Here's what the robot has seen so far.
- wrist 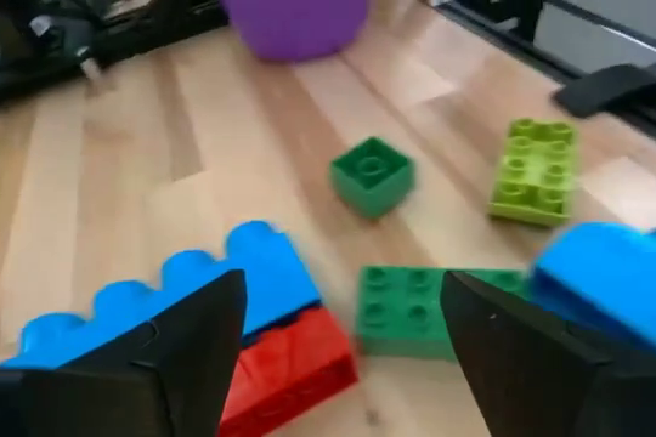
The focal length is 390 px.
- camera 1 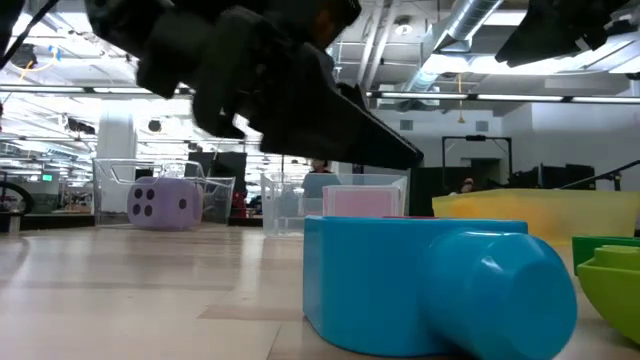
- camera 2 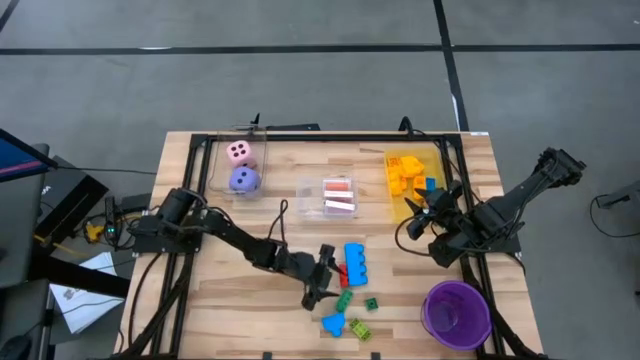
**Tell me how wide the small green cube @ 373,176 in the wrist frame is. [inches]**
1.5

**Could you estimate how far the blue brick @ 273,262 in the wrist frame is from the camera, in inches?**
6.2

